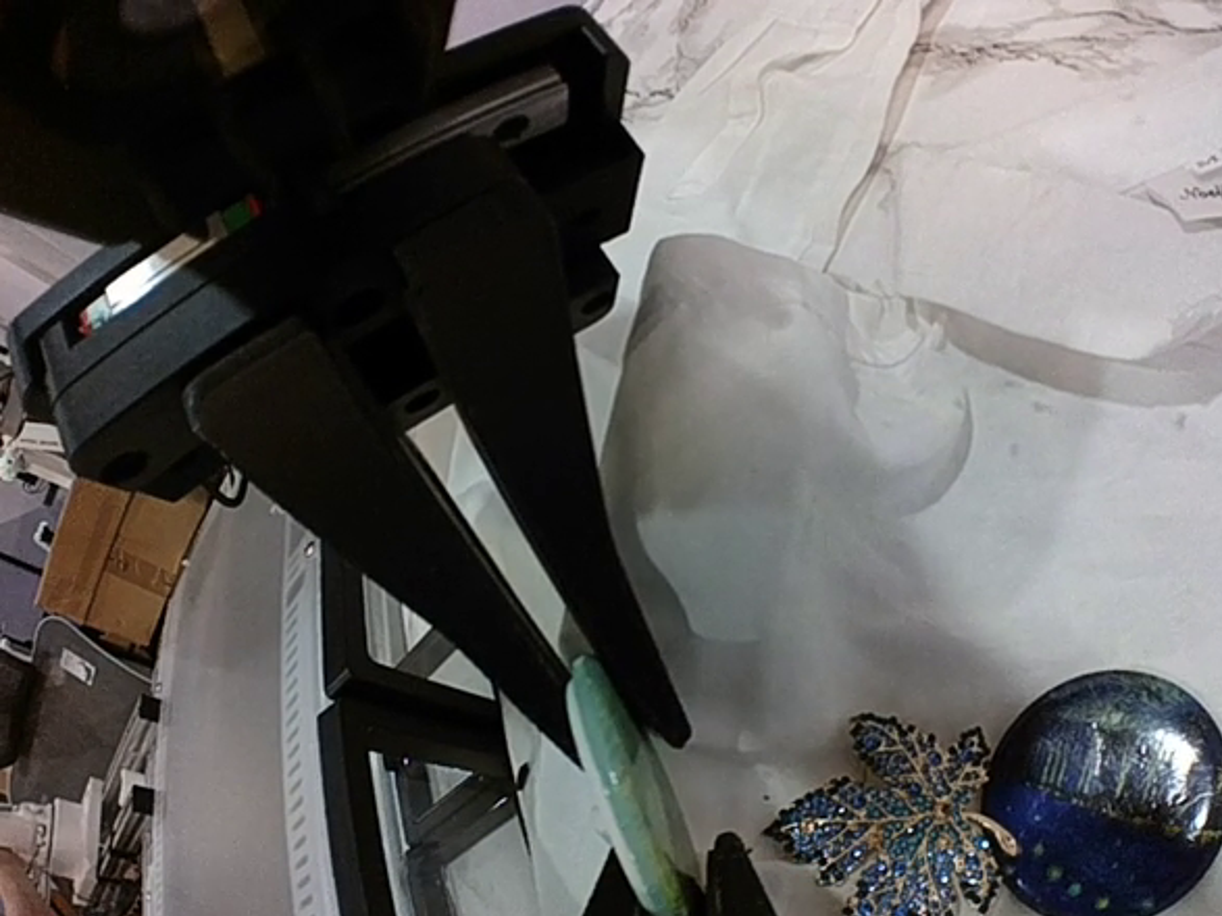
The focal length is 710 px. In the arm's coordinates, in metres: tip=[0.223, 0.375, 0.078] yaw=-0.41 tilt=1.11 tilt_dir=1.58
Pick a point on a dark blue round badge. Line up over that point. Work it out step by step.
Dark blue round badge: at (1112, 781)
Going straight down, the gripper lands at: (793, 858)
Gap right in the image ~ 0.056 m
Gap up in the image ~ 0.005 m
Image right, in the arm's axes = (cos(yaw), sin(yaw)) = (cos(-0.41), sin(-0.41)) = (0.917, -0.399)
Image up, in the arm's axes = (-sin(yaw), cos(yaw)) = (0.399, 0.917)
Move = gap right * image right + gap up * image up = 0.056 * (0.917, -0.399) + 0.005 * (0.399, 0.917) = (0.053, -0.018) m
Goal = tip + move = (0.223, 0.375) + (0.053, -0.018) = (0.276, 0.357) m
Distance to move = sqrt(0.053**2 + (-0.018)**2) = 0.056 m
Lined up before the move (within 0.02 m)? 0.056 >= 0.02, so no
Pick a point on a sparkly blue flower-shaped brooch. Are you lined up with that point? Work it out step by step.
Sparkly blue flower-shaped brooch: at (904, 827)
Going straight down, the gripper lands at: (793, 858)
Gap right in the image ~ 0.019 m
Gap up in the image ~ 0.003 m
Image right, in the arm's axes = (cos(yaw), sin(yaw)) = (cos(-0.41), sin(-0.41)) = (0.917, -0.399)
Image up, in the arm's axes = (-sin(yaw), cos(yaw)) = (0.399, 0.917)
Move = gap right * image right + gap up * image up = 0.019 * (0.917, -0.399) + 0.003 * (0.399, 0.917) = (0.019, -0.005) m
Goal = tip + move = (0.223, 0.375) + (0.019, -0.005) = (0.242, 0.370) m
Distance to move = sqrt(0.019**2 + (-0.005)**2) = 0.01965 m
Lined up (within 0.02 m)? 0.01965 < 0.02, so yes
